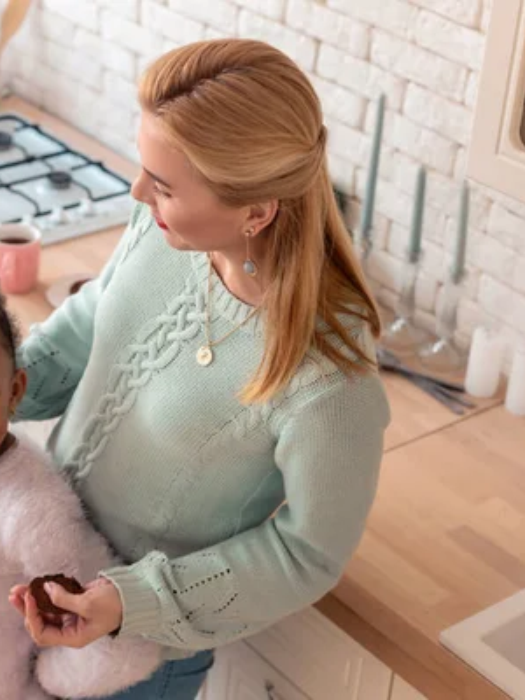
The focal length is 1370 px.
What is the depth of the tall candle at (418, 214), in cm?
222.8
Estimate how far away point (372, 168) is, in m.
2.278
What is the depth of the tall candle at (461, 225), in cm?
218.8
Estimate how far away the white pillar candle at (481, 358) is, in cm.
218.9
